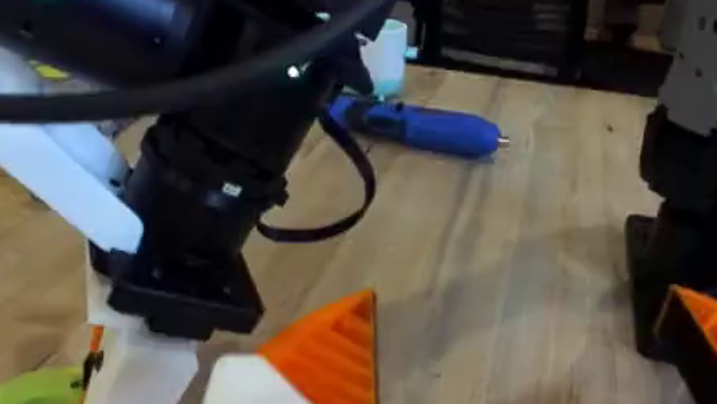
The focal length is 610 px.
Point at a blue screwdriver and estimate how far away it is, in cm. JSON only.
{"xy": [444, 132], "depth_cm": 66.4}
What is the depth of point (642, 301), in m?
0.47
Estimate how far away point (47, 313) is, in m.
0.43
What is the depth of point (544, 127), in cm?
76.8
